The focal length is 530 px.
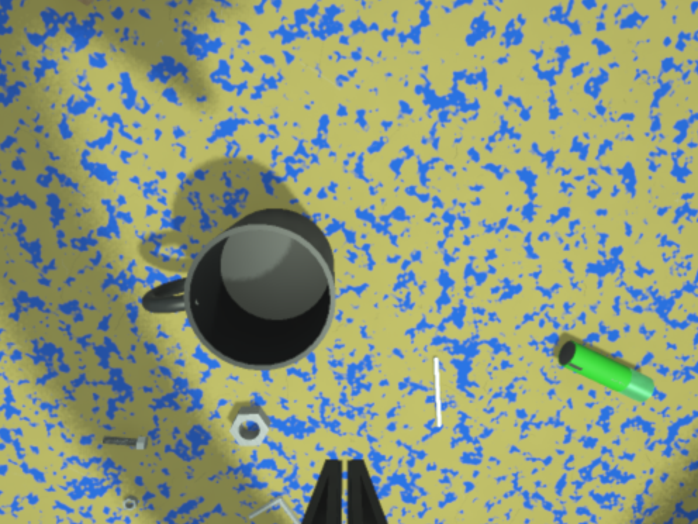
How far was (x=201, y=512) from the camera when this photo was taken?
0.42m

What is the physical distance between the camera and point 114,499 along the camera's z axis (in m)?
0.42

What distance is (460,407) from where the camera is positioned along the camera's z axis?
1.360 ft

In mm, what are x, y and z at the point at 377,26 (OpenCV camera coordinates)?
(20, -159, 357)

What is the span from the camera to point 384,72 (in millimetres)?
363

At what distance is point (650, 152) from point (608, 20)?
0.10m

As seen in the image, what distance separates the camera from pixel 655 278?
15.72 inches

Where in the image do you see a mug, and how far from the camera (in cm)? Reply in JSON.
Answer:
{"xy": [258, 290], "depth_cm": 38.6}

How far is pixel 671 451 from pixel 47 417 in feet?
1.63

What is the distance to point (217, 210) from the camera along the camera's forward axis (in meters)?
0.38

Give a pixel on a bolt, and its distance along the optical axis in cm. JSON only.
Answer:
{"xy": [137, 443], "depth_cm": 40.0}

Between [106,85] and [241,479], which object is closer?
[106,85]

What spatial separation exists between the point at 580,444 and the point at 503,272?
16.0 cm

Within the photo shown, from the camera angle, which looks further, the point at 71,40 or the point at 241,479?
the point at 241,479

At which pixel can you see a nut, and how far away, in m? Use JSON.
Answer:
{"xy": [246, 434], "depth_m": 0.405}

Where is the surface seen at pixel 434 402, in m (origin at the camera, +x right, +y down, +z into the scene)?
(0.067, 0.110, 0.413)

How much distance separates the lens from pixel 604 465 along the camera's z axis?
42.9 cm

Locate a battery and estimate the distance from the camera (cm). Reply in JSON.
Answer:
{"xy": [605, 371], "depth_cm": 39.0}

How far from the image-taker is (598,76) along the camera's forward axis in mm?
369

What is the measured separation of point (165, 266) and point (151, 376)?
0.284 ft
